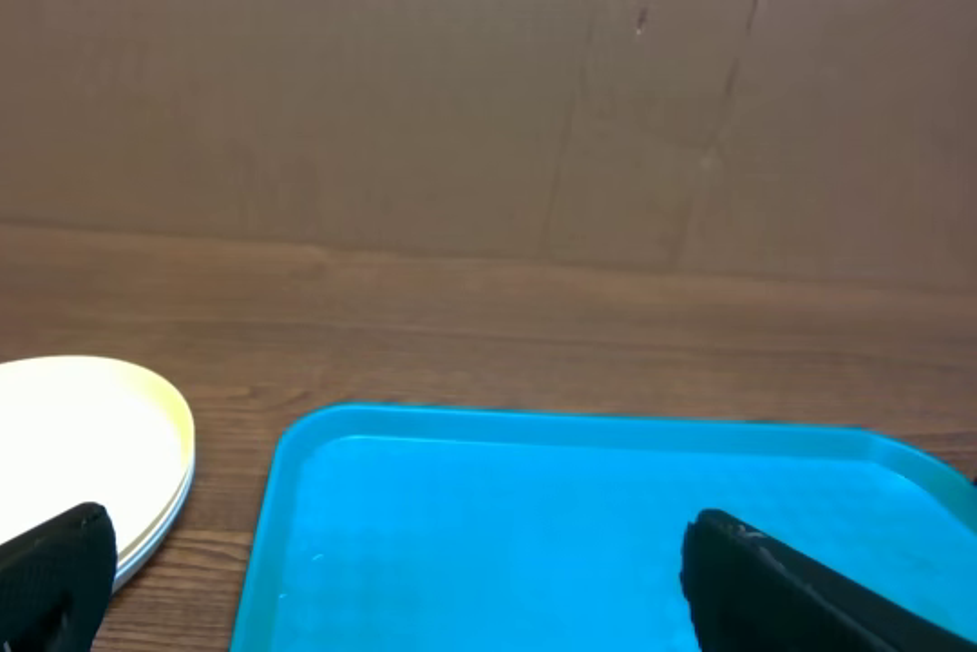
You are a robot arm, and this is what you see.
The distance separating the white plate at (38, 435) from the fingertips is thirty-two centimetres.
